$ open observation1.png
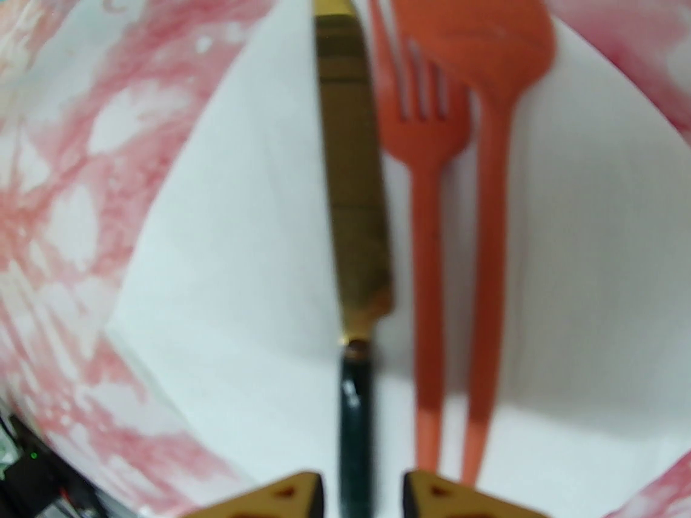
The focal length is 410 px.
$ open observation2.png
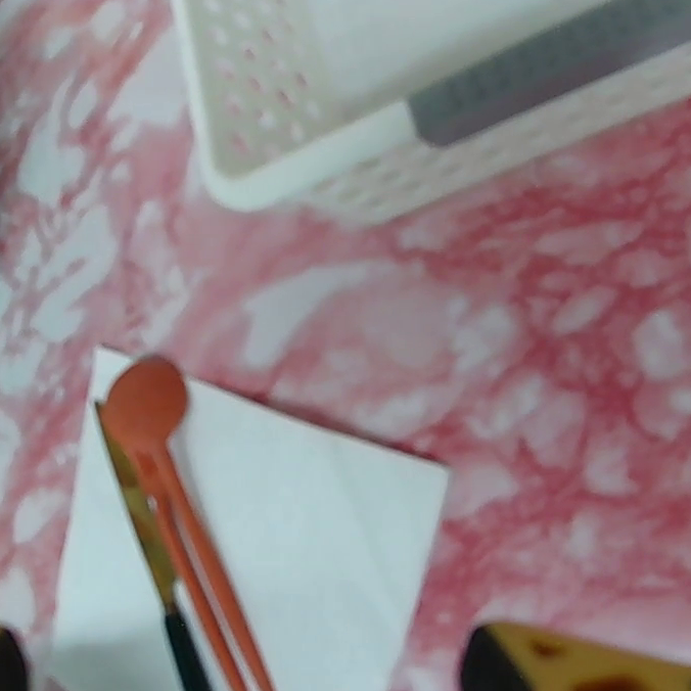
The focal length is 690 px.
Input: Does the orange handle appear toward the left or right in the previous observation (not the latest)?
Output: right
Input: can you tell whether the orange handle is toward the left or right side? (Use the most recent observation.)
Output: left
